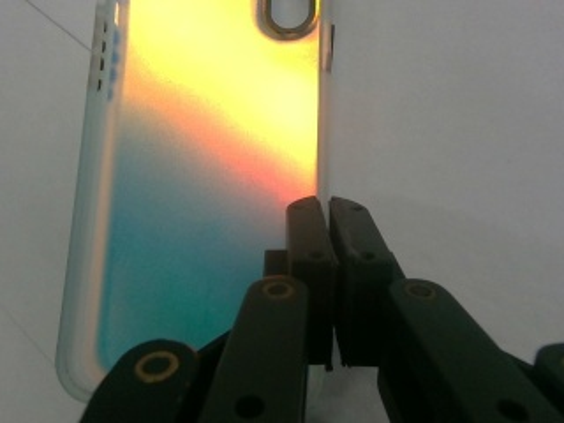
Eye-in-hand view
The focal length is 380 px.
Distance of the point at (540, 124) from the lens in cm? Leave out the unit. 11.1
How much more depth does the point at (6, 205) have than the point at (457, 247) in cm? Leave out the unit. 3.3
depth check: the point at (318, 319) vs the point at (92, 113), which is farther point at (92, 113)
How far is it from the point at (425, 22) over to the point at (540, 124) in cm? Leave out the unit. 4.8
